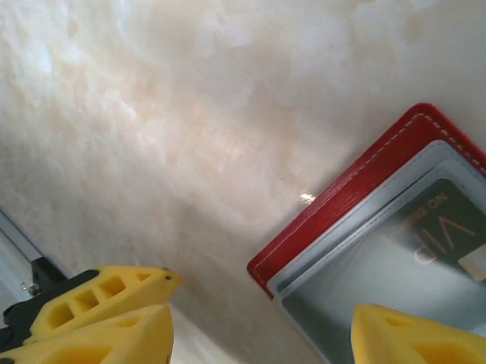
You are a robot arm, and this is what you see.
The thin credit card at (438, 261) within 4.3 inches of the fingers' ends? (Y/N)

Y

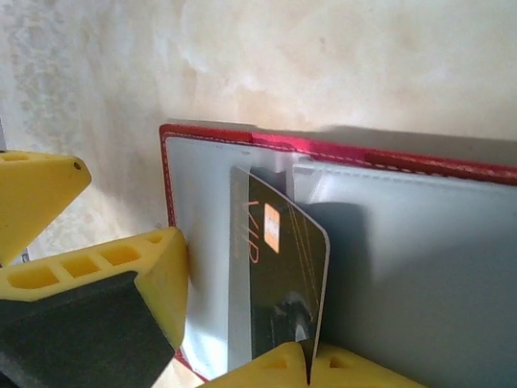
The black VIP credit card within 2 inches of the fingers' ends? (Y/N)

Y

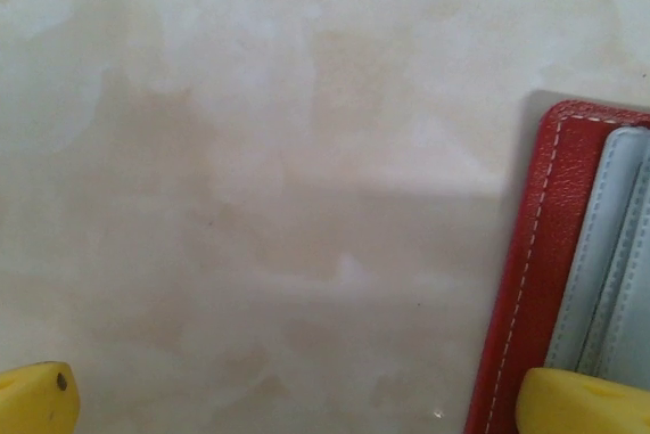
The red folding card holder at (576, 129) within 4.7 inches of the fingers' ends? (Y/N)

Y

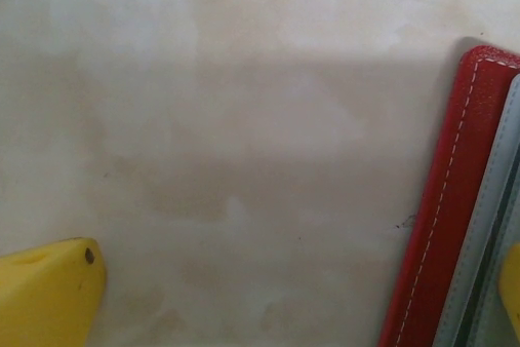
The red folding card holder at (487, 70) within 2 inches of the fingers' ends? (Y/N)

N

